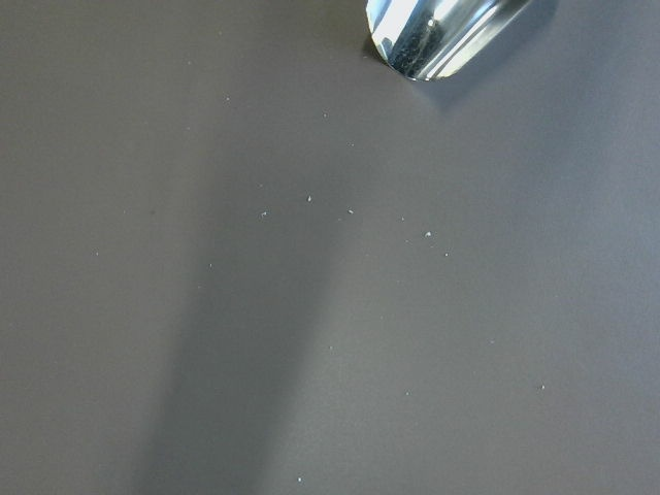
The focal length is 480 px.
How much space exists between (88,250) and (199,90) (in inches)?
5.46

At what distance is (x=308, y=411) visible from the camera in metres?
0.328

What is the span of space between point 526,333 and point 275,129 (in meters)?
0.213

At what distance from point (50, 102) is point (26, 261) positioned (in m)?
0.116

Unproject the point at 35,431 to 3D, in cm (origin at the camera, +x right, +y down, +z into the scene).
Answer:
(-22.0, 13.9, 35.4)

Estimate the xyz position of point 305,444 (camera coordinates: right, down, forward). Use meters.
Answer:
(-0.017, 0.138, 0.330)

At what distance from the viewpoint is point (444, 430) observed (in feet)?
1.042

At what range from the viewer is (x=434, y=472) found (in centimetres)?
32.0

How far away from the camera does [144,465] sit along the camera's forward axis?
0.345 m

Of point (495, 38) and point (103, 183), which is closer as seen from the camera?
point (495, 38)

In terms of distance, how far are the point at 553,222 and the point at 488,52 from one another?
11.6 cm

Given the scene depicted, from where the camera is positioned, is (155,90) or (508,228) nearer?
(508,228)

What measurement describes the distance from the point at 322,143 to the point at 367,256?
0.081m

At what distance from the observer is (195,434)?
0.339 m

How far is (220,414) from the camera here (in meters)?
0.336

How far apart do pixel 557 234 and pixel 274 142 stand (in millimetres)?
193

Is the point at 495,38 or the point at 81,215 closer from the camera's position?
the point at 495,38

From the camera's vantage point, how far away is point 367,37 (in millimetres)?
309

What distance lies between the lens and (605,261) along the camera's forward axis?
11.81 inches

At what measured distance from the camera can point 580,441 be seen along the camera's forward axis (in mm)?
308

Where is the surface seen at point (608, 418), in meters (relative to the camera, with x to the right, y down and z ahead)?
(0.179, 0.111, 0.305)
